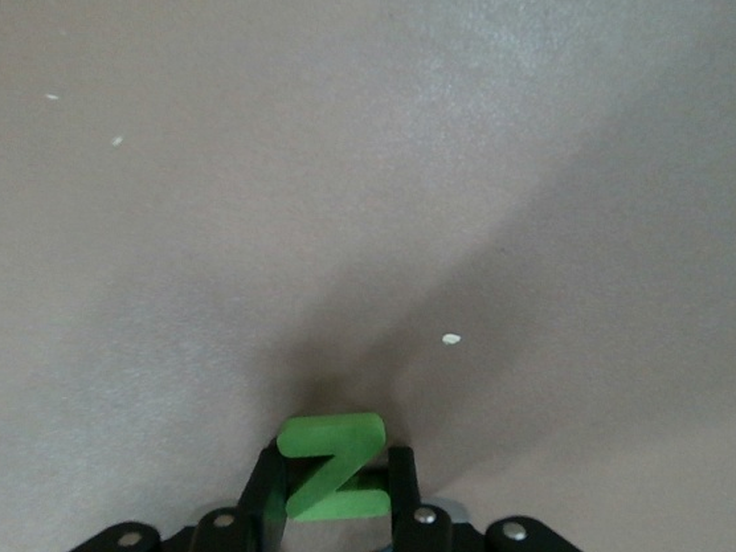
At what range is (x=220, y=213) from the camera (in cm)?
14.8

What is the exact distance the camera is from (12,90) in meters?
0.147

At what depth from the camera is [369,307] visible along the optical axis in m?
0.149

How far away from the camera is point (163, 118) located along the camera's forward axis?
14.6 centimetres

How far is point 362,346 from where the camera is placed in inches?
5.90

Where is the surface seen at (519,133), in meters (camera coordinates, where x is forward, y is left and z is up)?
(0.142, -0.042, 0.039)

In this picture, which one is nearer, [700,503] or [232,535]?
[232,535]

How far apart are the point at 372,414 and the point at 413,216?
59 mm

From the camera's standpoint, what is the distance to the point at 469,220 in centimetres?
14.5

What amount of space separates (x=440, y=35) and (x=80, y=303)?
0.130 metres

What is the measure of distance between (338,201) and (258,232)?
0.080ft

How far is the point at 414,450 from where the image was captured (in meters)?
0.152

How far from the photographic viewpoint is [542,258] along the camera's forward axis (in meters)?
0.145

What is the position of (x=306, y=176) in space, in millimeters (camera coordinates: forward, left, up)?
(146, 17, 28)

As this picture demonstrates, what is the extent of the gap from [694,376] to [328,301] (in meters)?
0.108

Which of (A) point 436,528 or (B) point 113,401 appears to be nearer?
(A) point 436,528

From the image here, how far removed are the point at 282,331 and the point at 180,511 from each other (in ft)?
0.220

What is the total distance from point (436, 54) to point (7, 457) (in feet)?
0.584

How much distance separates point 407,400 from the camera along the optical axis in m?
0.151

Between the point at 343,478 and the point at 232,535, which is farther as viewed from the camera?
the point at 343,478

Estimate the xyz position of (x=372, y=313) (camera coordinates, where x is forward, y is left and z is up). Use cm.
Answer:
(14.9, -0.1, -1.1)
